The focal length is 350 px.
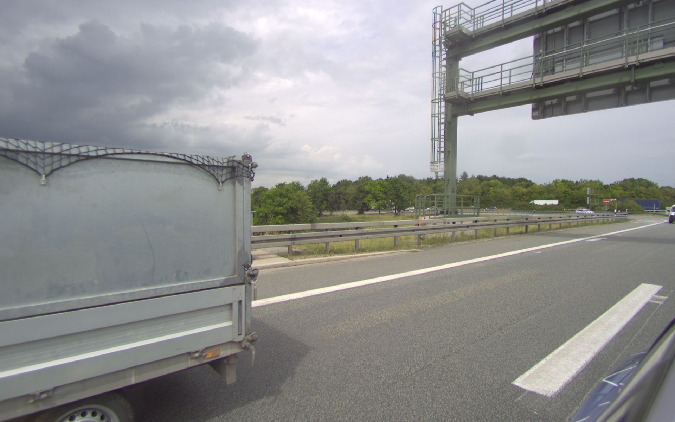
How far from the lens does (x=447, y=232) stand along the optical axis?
1677 cm

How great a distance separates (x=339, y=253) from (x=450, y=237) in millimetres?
7909

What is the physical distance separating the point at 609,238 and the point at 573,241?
10.1 ft

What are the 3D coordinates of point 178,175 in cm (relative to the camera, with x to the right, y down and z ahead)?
(-94, -19, 212)

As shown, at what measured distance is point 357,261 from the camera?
929 cm

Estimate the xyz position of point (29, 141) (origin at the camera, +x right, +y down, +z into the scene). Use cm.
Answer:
(-141, -29, 162)

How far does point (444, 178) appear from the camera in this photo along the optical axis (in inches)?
708

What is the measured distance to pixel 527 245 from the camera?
12871 millimetres

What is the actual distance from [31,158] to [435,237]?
16.0 m

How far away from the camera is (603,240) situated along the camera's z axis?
14.9 metres

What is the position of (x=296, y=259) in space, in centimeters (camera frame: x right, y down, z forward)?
(-93, 131, 899)

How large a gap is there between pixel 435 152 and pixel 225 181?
1599 cm

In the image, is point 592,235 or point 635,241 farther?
point 592,235

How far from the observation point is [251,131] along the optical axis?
2.41m

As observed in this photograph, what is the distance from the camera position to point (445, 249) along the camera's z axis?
39.1ft

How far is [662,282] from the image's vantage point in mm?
6763

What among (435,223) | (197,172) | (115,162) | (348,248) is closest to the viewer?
(115,162)

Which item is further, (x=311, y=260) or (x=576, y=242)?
(x=576, y=242)

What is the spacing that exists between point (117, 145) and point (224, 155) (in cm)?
64

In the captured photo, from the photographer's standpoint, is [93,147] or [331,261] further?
[331,261]

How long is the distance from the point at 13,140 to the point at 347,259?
8.56 metres

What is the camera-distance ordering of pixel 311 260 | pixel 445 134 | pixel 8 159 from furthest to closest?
pixel 445 134, pixel 311 260, pixel 8 159

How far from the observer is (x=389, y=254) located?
35.5 ft
